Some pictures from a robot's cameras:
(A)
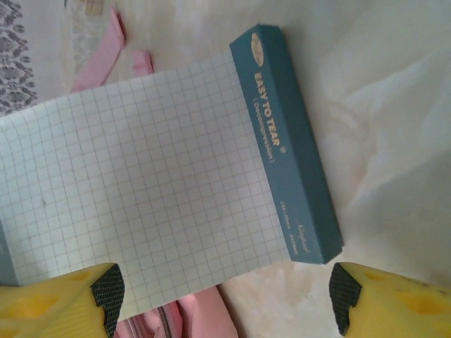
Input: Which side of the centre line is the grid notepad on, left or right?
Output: Left.
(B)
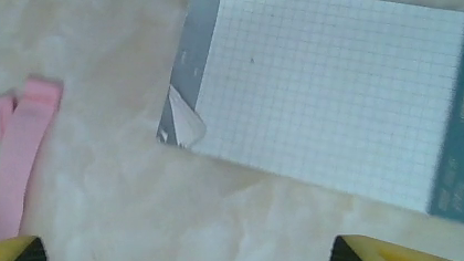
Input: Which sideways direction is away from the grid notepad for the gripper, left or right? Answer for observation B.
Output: Left.
